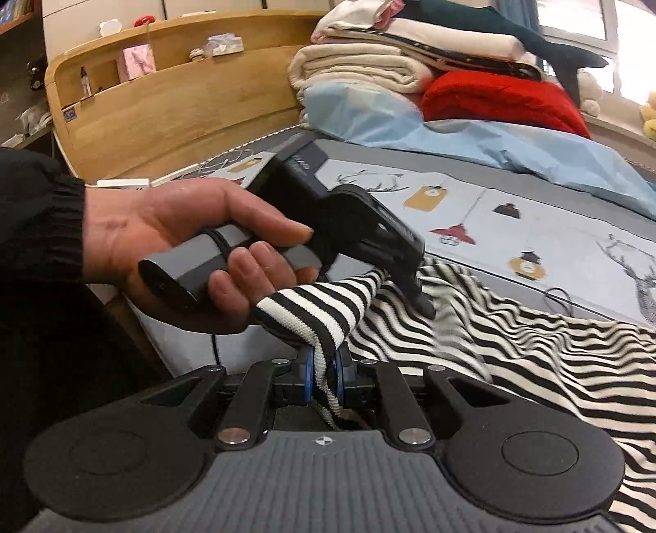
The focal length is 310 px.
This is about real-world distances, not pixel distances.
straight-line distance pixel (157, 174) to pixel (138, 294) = 97 cm
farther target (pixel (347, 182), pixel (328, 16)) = pixel (328, 16)
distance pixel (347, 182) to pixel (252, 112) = 70 cm
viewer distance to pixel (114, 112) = 72 cm
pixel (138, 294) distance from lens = 16 cm
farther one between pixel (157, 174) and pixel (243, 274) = pixel (157, 174)
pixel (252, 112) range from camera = 111 cm
